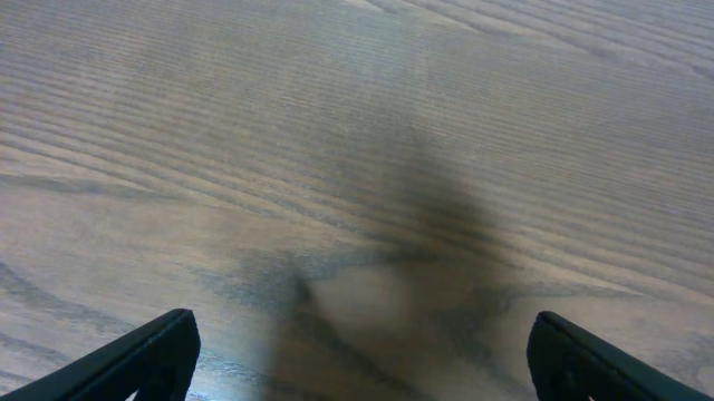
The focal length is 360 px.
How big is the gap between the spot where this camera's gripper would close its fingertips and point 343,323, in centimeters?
8.4

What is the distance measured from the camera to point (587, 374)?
70mm

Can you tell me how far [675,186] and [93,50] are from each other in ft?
1.254

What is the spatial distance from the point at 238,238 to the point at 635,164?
24.7cm

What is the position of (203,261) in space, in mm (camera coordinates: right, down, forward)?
(-79, 30, 182)

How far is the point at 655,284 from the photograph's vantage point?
196 millimetres

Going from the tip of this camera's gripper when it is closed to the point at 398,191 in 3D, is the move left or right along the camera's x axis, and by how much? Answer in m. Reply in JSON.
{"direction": "right", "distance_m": 0.023}

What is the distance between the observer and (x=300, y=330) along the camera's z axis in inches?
6.78

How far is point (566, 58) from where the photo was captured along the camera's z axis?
26.6 centimetres

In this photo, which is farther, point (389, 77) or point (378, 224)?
point (389, 77)

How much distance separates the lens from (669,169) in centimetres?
23.0

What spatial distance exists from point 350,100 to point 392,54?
52 millimetres

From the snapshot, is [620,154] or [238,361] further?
[620,154]

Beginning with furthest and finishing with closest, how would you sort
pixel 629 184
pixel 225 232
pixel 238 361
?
pixel 629 184 > pixel 225 232 > pixel 238 361

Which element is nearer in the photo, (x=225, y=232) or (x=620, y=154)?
(x=225, y=232)

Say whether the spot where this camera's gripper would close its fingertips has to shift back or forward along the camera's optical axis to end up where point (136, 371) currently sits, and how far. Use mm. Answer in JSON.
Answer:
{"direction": "back", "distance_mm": 23}

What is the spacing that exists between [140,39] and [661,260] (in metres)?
0.349

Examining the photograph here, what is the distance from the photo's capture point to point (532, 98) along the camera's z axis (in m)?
0.247

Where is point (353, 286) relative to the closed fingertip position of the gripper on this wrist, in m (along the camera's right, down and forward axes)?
(-0.003, 0.009, 0.087)

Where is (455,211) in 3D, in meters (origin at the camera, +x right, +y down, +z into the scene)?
(0.054, 0.006, 0.205)

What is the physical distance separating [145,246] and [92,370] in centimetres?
13.5

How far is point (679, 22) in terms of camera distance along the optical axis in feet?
0.965

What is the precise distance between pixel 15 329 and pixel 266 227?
119 millimetres

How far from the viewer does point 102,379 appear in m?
0.063

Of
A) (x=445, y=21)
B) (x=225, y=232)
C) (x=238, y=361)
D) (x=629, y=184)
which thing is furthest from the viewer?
(x=445, y=21)

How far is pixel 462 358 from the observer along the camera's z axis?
17.2cm

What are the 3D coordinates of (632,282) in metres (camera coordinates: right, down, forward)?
(0.148, 0.044, 0.195)
